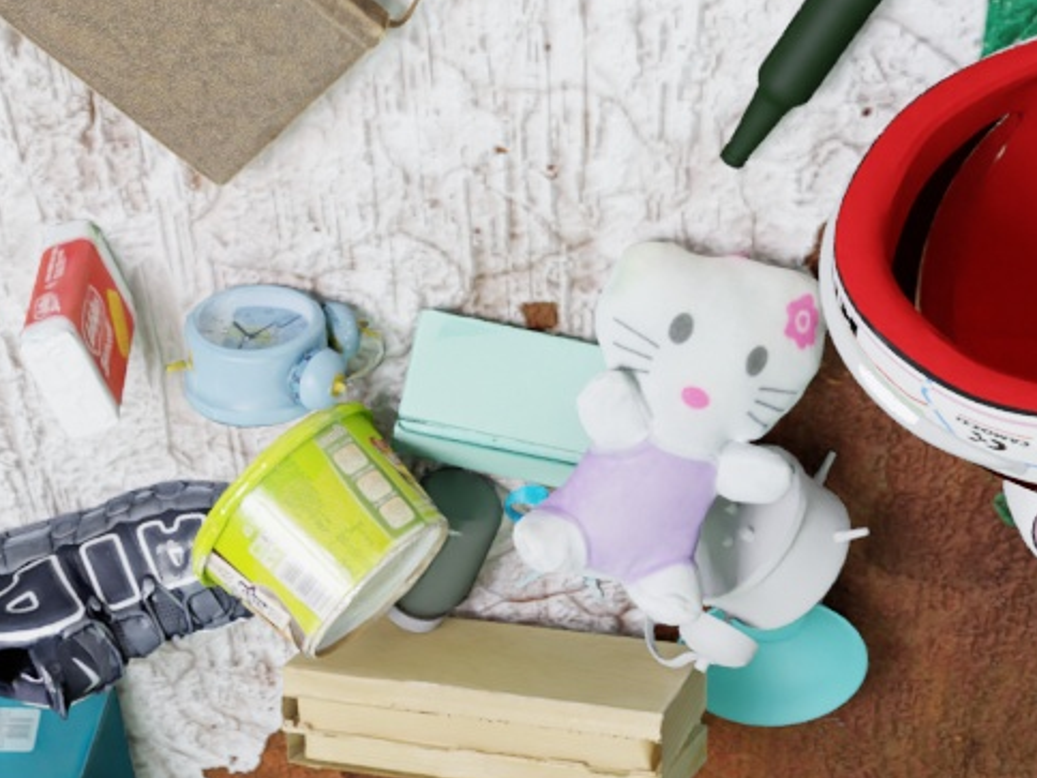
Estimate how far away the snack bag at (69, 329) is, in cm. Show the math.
Edge pixels: (98, 229), (61, 427)
True size ≈ 11.6 cm
Apparent size = sqrt((98 - 61)^2 + (427 - 229)^2) = 201 px
Focal length ≈ 1970 px
Distance from the camera = focal length * true size / apparent size = 1970 * 11.6 / 201 = 113.7 cm
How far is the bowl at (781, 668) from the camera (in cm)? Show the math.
Edge pixels: (706, 686), (867, 653)
True size ≈ 10.8 cm
Apparent size = sqrt((867 - 706)^2 + (686 - 653)^2) = 164 px
Distance from the camera = focal length * true size / apparent size = 1970 * 10.8 / 164 = 129.7 cm
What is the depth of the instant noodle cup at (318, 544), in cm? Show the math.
Edge pixels: (201, 583), (371, 413)
True size ≈ 14.4 cm
Apparent size = sqrt((371 - 201)^2 + (583 - 413)^2) = 240 px
Distance from the camera = focal length * true size / apparent size = 1970 * 14.4 / 240 = 118.2 cm
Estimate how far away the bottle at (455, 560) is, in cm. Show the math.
Edge pixels: (464, 469), (426, 631)
True size ≈ 10.7 cm
Apparent size = sqrt((464 - 426)^2 + (631 - 469)^2) = 166 px
Distance from the camera = focal length * true size / apparent size = 1970 * 10.7 / 166 = 127.0 cm
